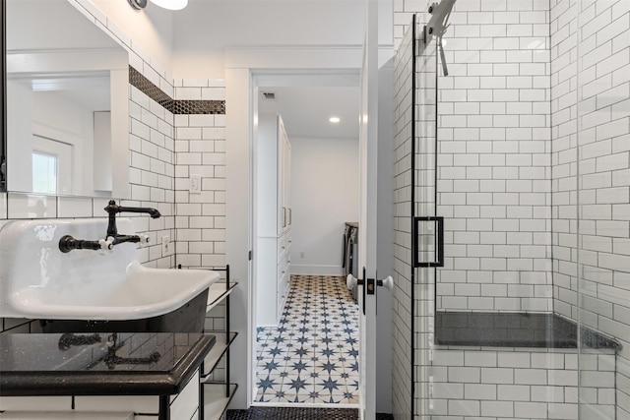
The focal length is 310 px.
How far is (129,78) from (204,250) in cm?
102

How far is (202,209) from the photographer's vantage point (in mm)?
1962

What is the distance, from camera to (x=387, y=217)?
1.90m

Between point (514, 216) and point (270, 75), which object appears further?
point (270, 75)

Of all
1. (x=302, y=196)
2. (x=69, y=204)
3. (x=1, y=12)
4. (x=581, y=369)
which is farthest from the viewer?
(x=302, y=196)

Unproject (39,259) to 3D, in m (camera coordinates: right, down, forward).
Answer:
(-0.86, 0.15, 0.98)

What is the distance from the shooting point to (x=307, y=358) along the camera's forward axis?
8.54 ft

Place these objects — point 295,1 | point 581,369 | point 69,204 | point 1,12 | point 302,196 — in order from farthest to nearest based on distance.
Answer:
point 302,196
point 295,1
point 581,369
point 69,204
point 1,12

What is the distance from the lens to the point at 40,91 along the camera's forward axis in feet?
3.37

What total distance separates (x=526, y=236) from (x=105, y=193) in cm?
201

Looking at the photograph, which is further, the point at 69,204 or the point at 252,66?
the point at 252,66

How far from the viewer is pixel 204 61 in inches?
76.9

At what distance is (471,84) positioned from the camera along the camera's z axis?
1568 mm

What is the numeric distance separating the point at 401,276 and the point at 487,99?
1.03 metres

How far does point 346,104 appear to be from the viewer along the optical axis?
3.85 m

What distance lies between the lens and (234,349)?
1.93 m

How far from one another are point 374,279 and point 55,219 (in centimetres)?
113

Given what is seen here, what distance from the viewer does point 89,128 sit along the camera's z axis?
4.05 feet

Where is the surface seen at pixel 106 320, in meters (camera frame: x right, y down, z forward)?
(-0.57, 0.30, 0.85)

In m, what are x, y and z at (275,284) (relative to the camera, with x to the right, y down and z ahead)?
(-0.43, 0.81, 3.38)

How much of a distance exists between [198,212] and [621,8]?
220 centimetres

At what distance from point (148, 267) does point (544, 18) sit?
7.80 ft

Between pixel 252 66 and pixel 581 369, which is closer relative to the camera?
pixel 581 369
